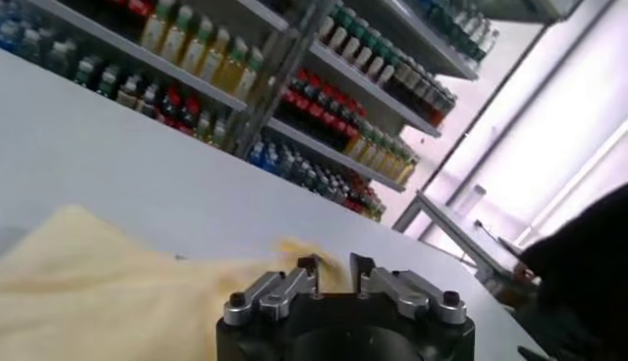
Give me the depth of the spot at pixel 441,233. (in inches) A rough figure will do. 119 inches
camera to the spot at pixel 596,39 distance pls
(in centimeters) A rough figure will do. 244 centimeters
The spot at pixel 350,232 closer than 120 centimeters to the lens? Yep
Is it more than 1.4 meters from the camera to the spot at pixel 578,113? Yep
